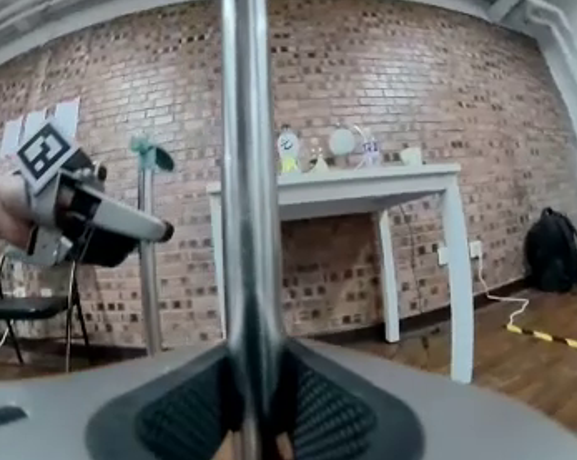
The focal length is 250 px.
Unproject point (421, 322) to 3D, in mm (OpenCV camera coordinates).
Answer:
(770, 540, 1352)

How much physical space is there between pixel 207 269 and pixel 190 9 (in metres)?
1.873

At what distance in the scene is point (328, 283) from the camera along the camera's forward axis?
4.315 ft

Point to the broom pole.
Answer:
(248, 153)

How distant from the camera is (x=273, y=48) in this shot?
1.382m

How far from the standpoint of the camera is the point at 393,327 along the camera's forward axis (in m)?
1.249

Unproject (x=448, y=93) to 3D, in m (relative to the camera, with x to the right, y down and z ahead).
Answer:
(1.167, -0.938, 1.506)

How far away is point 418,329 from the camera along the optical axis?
1.337 metres

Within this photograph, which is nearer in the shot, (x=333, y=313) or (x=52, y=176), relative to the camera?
(x=52, y=176)

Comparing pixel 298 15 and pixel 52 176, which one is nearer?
pixel 52 176

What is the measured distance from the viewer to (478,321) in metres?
1.258

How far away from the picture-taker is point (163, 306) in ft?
4.060

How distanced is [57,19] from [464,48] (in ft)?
11.795

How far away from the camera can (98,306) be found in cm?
117.5

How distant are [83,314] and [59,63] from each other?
189.5cm

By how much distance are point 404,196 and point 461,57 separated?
174.5cm

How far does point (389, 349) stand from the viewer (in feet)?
3.872
